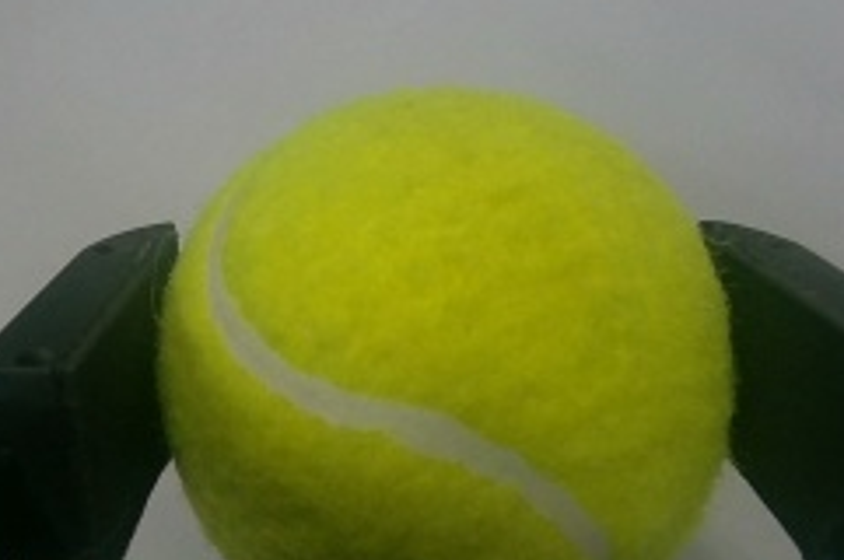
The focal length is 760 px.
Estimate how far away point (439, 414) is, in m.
0.069
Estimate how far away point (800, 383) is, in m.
0.080
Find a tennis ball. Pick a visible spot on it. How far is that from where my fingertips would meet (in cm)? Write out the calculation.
Where the fingertips would meet: pixel (440, 348), depth ≈ 11.2 cm
Tennis ball: pixel (446, 351), depth ≈ 7.0 cm
Ahead = object depth − fingertip depth = 7.0 − 11.2 = -4.2 cm
Right of the fingertips ≈ -0.3 cm
Down from the fingertips ≈ -0.3 cm
Total distance = √(ahead² + right² + down²) = √((-4.2)² + (-0.3)² + (-0.3)²) = 4.2 cm
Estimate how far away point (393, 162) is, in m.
0.081
